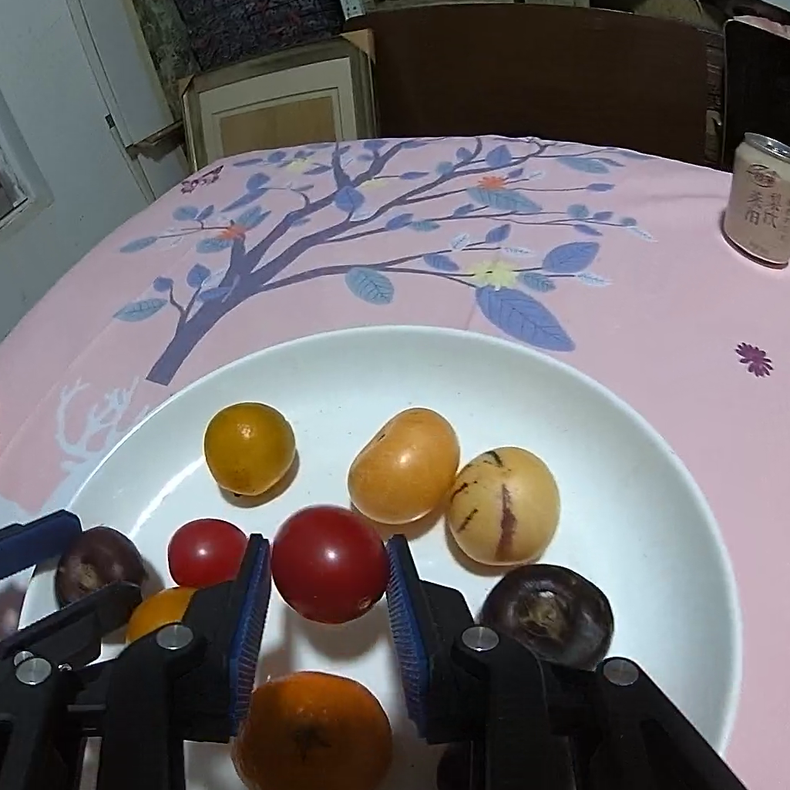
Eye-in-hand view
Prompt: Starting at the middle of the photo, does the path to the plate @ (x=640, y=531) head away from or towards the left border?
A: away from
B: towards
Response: A: away from

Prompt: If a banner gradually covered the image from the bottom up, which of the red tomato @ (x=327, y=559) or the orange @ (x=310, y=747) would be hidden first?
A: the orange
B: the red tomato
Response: A: the orange

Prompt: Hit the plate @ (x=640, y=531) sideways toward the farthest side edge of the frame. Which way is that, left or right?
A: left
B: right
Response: A: left

